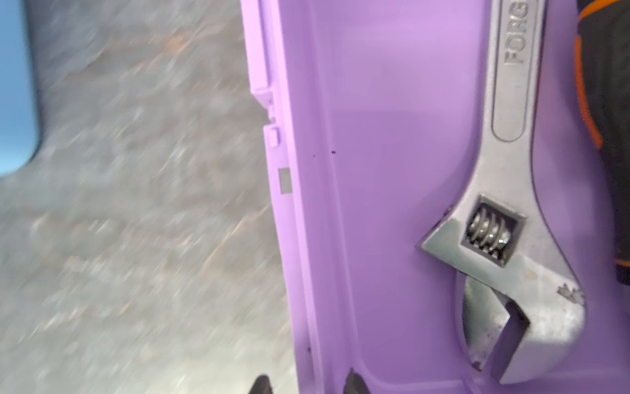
Q1. How much distance separates the camera from the point at (x=52, y=257)? Answer in centimetres. Answer in JSON.
A1. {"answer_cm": 18.0}

Q2. How much distance separates the camera from the wrench located at (x=510, y=228)? Answer in centimetres. Answer in JSON.
A2. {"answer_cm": 13.3}

Q3. How much distance separates the camera from the point at (x=399, y=174)? Answer in centimetres. Answer in JSON.
A3. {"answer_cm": 15.0}

Q4. How much distance separates the camera from the point at (x=574, y=356)? Answer in centimetres. Answer in JSON.
A4. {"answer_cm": 13.9}

Q5. How much distance separates the camera from the point at (x=248, y=216)? Answer in centimetres. Answer in JSON.
A5. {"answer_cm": 16.6}

Q6. How much distance separates the camera from the point at (x=63, y=24)? Answer in centimetres. Answer in JSON.
A6. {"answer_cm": 19.0}

